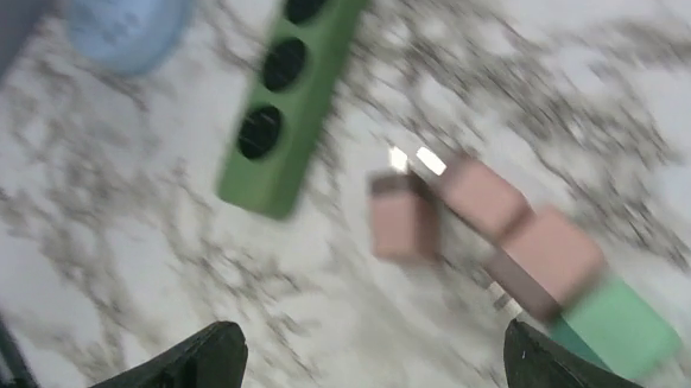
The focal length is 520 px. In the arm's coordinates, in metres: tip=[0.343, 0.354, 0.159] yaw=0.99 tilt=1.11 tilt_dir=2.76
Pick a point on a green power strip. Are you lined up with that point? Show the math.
Green power strip: at (273, 145)
Spot straight below the gripper: (481, 349)
Gap right in the picture ≈ -0.114 m
Gap up in the picture ≈ 0.125 m
Picture right, in the arm's axes = (cos(yaw), sin(yaw)) = (cos(0.99), sin(0.99)) = (0.549, 0.836)
Picture up, in the arm's axes = (-sin(yaw), cos(yaw)) = (-0.836, 0.549)
Move = gap right * picture right + gap up * picture up = -0.114 * (0.549, 0.836) + 0.125 * (-0.836, 0.549) = (-0.167, -0.027) m
New position = tip + move = (0.343, 0.354) + (-0.167, -0.027) = (0.176, 0.327) m
Distance to move = sqrt((-0.167)^2 + (-0.027)^2) = 0.169 m
Lined up (within 0.02 m)? 0.169 >= 0.02, so no
